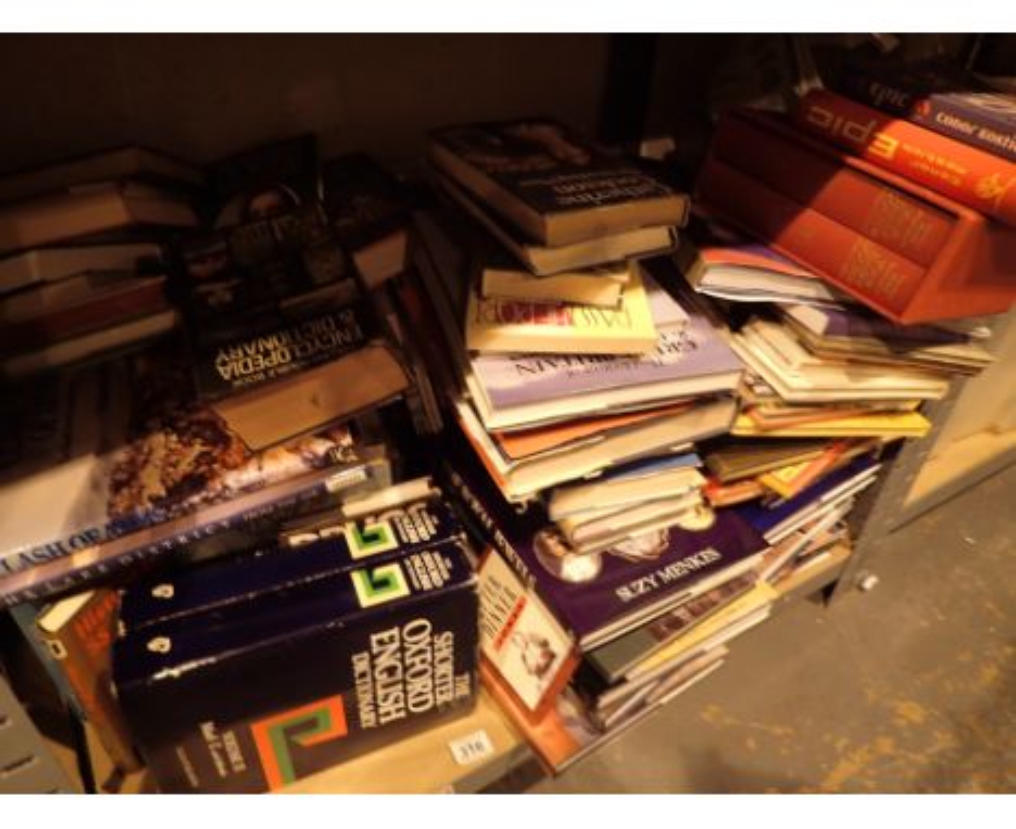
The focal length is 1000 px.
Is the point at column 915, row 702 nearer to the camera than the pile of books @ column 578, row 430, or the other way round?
The pile of books @ column 578, row 430 is closer.

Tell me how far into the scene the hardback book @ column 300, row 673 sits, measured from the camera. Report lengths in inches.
31.5 inches.

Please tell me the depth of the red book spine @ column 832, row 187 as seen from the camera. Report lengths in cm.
Estimated at 82.9 centimetres.

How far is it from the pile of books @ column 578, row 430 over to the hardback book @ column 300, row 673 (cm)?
The distance is about 29.5 centimetres.

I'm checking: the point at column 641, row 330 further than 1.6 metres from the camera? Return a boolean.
false

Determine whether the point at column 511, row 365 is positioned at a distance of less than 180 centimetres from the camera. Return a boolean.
true

